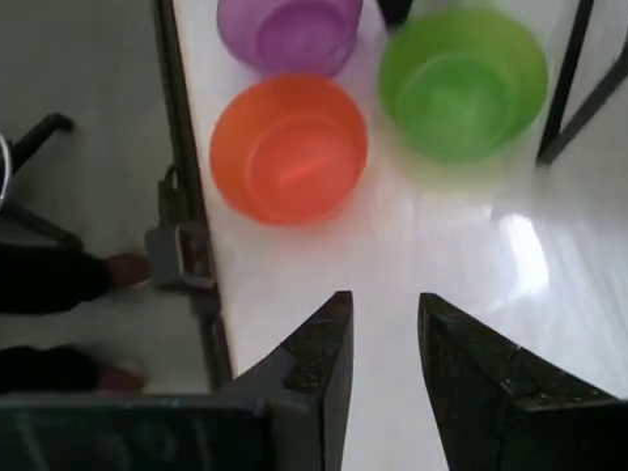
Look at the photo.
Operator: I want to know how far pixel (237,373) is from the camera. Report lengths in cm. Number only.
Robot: 33.7
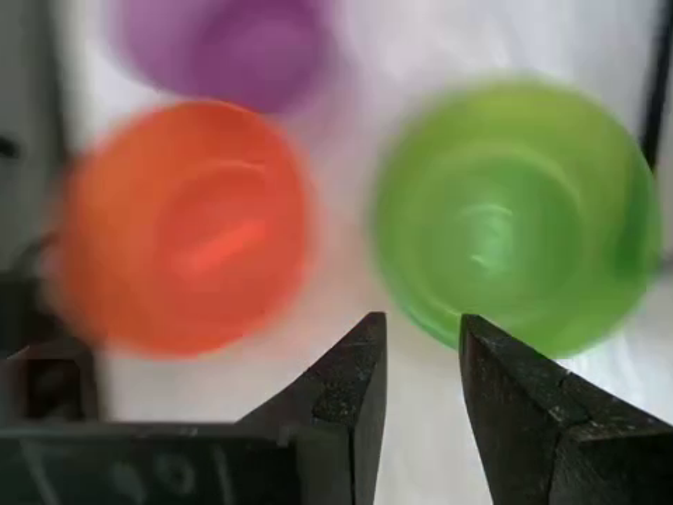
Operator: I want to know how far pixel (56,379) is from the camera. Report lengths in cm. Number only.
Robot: 20.2
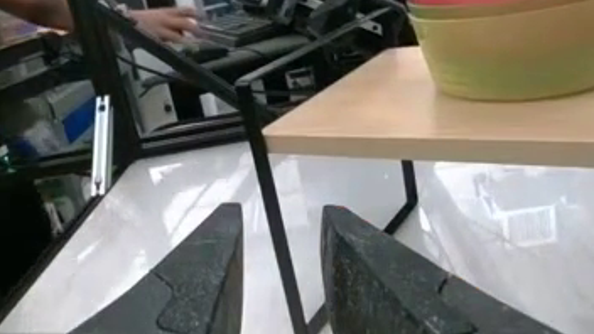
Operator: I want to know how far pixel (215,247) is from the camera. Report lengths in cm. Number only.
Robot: 8.4
